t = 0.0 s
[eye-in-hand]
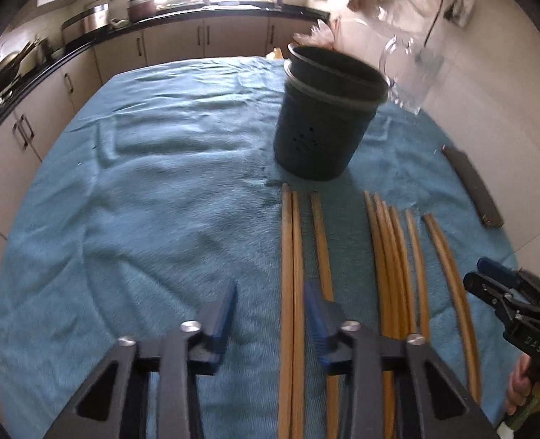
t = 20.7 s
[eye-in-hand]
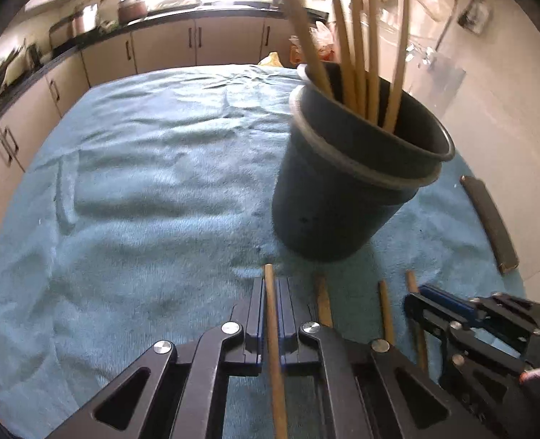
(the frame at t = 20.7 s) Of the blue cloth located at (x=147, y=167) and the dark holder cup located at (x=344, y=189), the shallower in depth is the dark holder cup.
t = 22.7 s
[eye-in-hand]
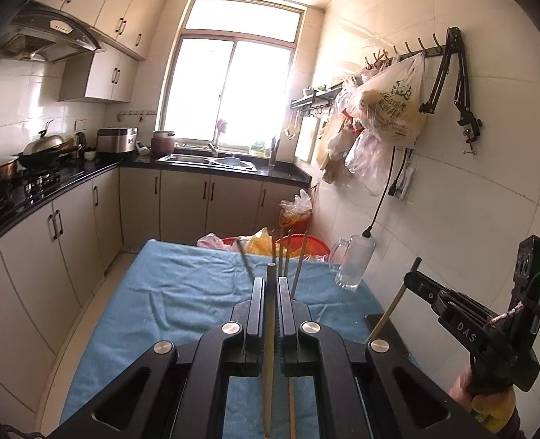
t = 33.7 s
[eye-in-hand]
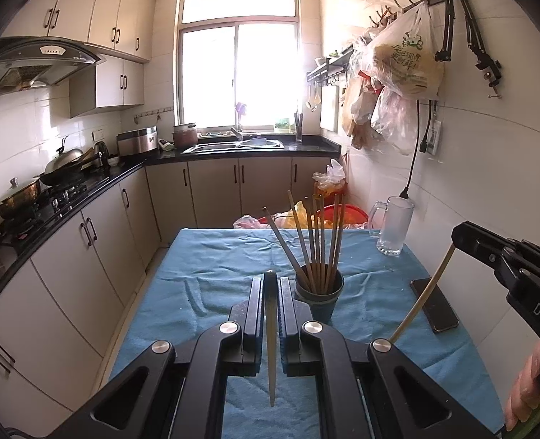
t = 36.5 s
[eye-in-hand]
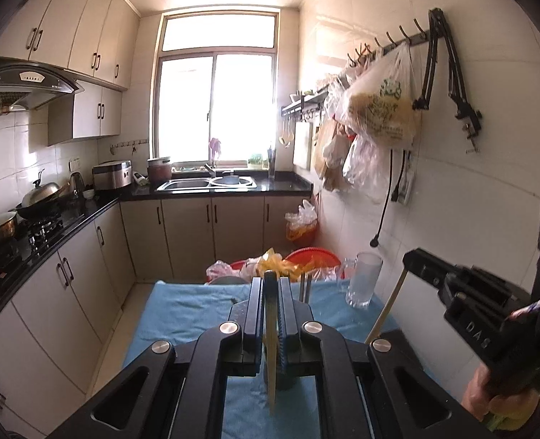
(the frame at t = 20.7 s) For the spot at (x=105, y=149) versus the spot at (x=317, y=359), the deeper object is the spot at (x=105, y=149).
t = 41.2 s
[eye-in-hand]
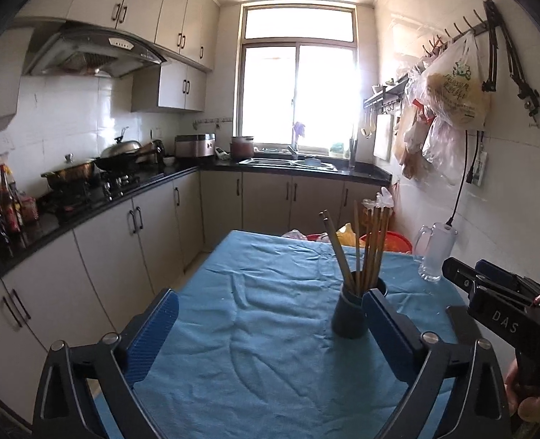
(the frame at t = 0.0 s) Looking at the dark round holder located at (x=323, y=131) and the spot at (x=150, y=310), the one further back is the dark round holder located at (x=323, y=131).
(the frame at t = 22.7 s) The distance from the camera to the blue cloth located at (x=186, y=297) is 46.5 cm.
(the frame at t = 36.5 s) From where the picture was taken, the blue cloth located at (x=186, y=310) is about 54.2 cm away.
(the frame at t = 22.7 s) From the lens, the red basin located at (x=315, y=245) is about 110.5 cm away.
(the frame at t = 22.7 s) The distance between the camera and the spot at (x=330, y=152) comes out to 105.4 cm.
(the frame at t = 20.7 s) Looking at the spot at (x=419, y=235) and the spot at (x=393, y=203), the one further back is the spot at (x=419, y=235).
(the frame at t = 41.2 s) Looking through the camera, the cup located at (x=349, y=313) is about 32.5 cm away.
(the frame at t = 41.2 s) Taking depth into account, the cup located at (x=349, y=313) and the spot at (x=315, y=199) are 130.4 cm apart.
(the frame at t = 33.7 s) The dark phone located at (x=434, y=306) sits 37.1 cm from the camera.
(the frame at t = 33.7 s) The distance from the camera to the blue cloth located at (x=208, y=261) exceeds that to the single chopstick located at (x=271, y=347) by 41.7 cm.
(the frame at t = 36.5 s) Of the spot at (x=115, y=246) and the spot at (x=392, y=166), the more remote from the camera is the spot at (x=115, y=246).
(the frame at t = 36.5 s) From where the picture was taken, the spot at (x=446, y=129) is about 43.1 cm away.
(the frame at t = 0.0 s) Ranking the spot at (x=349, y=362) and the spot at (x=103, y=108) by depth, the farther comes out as the spot at (x=103, y=108).
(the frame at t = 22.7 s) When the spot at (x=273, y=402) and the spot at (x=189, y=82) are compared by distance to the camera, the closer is the spot at (x=273, y=402).
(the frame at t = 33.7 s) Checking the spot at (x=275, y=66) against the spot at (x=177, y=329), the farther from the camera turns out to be the spot at (x=275, y=66).
